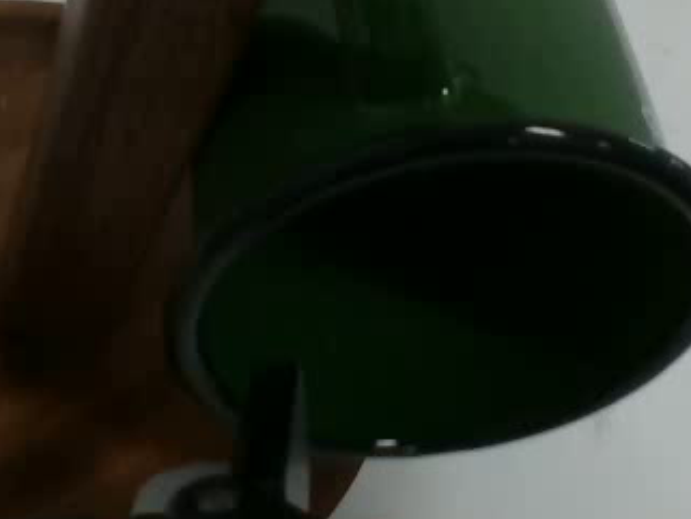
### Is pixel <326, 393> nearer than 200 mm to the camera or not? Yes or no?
No.

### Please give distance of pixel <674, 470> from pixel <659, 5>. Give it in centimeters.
I'd say 15.2 cm.

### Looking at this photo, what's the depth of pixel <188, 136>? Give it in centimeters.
I'd estimate 21.5 cm.

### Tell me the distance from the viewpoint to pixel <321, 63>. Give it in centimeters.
Depth: 19.6 cm.

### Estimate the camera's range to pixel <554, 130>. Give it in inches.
Depth: 7.1 in.

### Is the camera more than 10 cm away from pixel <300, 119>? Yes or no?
Yes.

